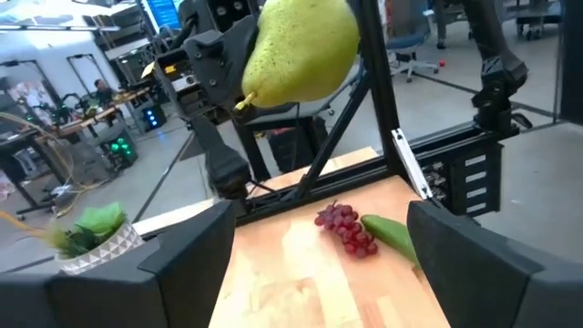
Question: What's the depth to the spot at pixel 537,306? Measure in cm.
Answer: 5.6 cm

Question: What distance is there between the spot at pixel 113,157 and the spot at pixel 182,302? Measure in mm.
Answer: 5200 mm

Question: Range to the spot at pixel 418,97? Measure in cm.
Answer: 362.9 cm

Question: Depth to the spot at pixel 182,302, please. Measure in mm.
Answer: 69 mm

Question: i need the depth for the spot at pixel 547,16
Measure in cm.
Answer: 369.6 cm

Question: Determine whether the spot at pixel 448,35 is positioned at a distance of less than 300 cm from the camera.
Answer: no

